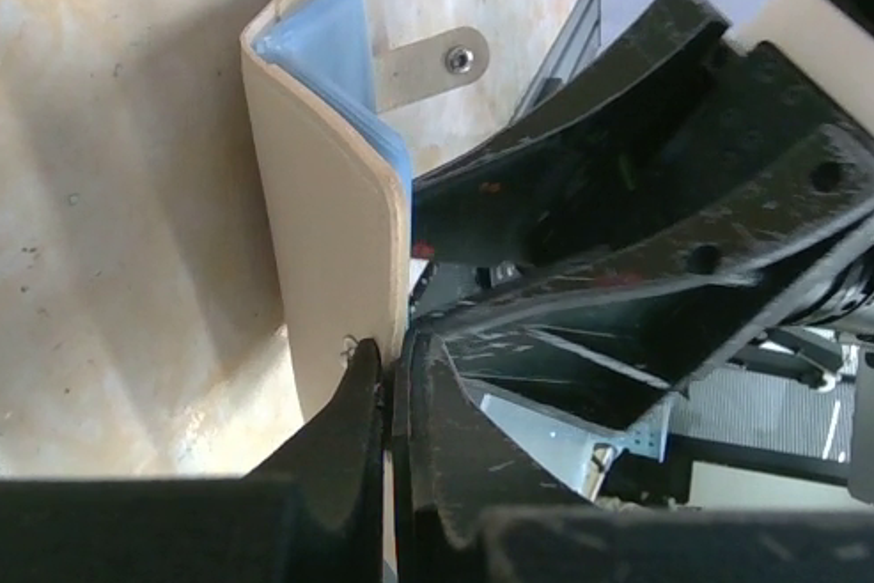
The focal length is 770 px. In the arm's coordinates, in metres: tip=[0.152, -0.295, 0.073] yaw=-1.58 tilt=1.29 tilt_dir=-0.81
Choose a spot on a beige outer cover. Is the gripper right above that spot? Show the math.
Beige outer cover: at (337, 201)
Spot straight below the gripper: (141, 324)
Error right in the picture ≈ 0.005 m
Error up in the picture ≈ 0.029 m
Picture right, in the arm's axes = (cos(yaw), sin(yaw)) = (cos(-1.58), sin(-1.58)) = (-0.009, -1.000)
Picture up, in the arm's axes = (-sin(yaw), cos(yaw)) = (1.000, -0.009)
Move = error right · picture right + error up · picture up = 0.005 · (-0.009, -1.000) + 0.029 · (1.000, -0.009) = (0.029, -0.005) m
New position = tip + move = (0.152, -0.295) + (0.029, -0.005) = (0.181, -0.300) m
Length of the move = √(0.029² + (-0.005)²) = 0.029 m
Lined up (within 0.02 m)? 0.029 ≥ 0.02, so no
